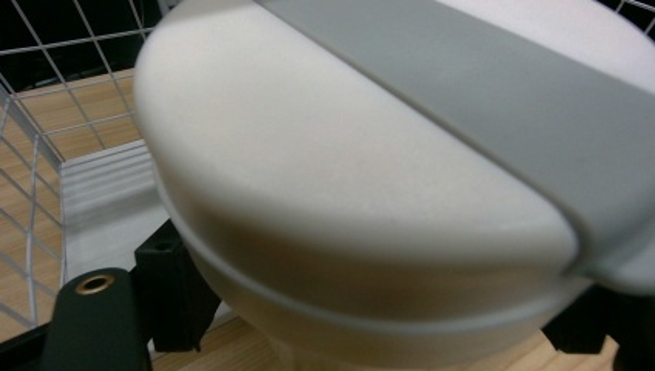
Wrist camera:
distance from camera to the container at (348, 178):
5.0 cm
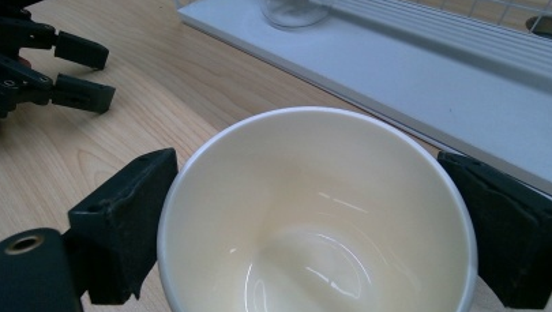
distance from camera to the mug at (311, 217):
11.8 cm
